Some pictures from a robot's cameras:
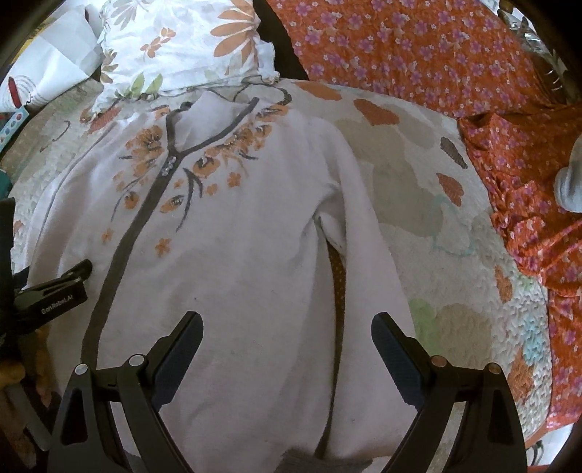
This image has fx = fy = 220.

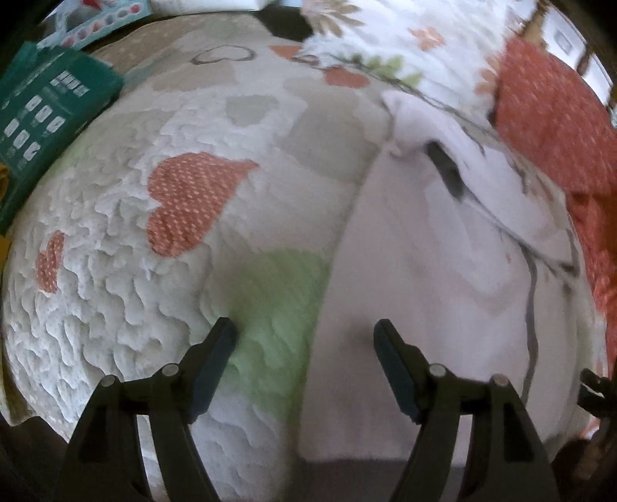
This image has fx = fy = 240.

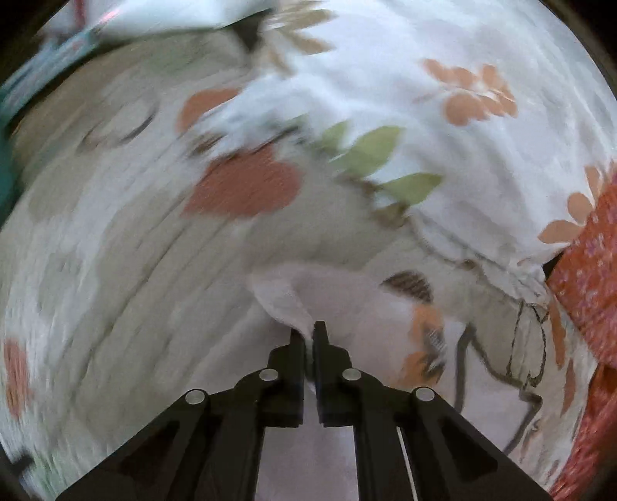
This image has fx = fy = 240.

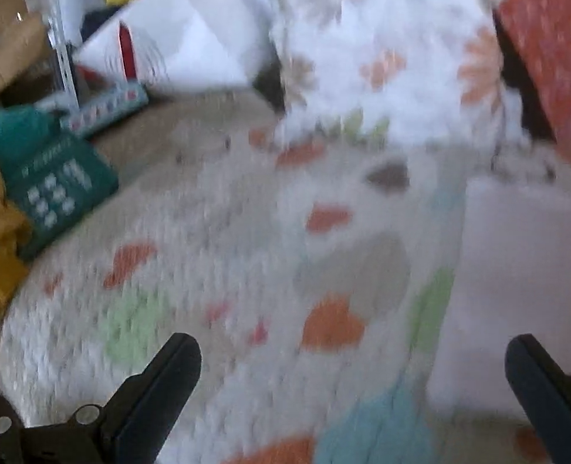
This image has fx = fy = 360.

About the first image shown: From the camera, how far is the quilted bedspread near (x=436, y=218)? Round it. Approx. 10 inches
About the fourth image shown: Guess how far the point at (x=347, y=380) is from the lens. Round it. Approx. 10 inches
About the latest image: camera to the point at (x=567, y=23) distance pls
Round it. Approx. 15 inches
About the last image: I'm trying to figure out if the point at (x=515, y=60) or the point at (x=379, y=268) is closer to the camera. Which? The point at (x=379, y=268)
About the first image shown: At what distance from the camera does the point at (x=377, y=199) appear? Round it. Approx. 10 inches
